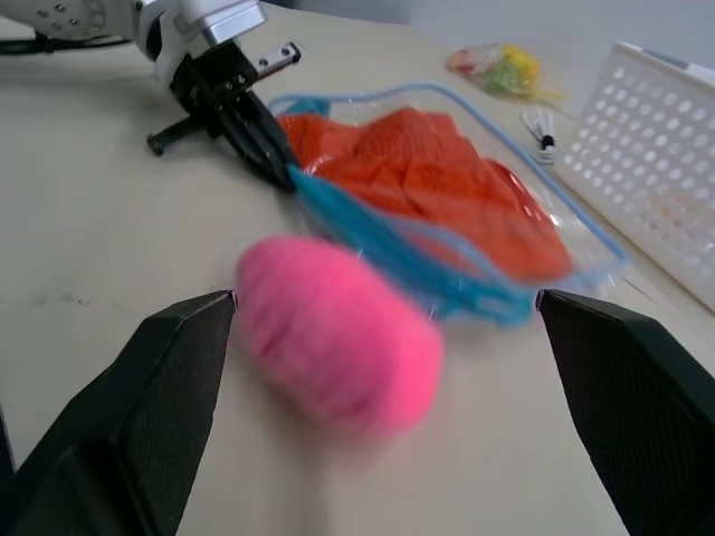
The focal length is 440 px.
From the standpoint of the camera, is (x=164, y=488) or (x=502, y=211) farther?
(x=502, y=211)

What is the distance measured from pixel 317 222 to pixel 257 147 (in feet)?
0.256

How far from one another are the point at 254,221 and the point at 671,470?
0.784 ft

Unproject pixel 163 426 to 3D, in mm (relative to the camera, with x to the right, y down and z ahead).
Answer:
(-28, 23, 65)

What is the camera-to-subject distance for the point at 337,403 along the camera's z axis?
17.0cm

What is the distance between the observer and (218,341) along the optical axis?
0.090m

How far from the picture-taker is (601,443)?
76mm

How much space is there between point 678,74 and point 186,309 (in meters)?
0.435

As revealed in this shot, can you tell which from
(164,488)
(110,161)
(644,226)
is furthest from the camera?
(644,226)

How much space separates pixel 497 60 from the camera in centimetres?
67.1

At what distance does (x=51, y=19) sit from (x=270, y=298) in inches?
11.98

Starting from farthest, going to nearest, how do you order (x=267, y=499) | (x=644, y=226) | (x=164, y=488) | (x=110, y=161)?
1. (x=644, y=226)
2. (x=110, y=161)
3. (x=267, y=499)
4. (x=164, y=488)

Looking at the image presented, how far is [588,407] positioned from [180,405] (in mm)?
71

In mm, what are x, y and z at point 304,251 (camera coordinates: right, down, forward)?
(-19, -6, 174)

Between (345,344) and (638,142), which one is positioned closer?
(345,344)

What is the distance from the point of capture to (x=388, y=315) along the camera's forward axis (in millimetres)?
169

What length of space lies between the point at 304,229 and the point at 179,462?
0.209 metres

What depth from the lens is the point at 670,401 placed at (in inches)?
2.37

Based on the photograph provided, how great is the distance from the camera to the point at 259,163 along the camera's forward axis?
30.7 centimetres

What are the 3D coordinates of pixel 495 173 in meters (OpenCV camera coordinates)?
(0.109, -0.072, 0.338)

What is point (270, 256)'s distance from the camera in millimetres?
174

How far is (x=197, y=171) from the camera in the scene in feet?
0.967

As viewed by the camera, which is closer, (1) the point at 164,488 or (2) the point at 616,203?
(1) the point at 164,488
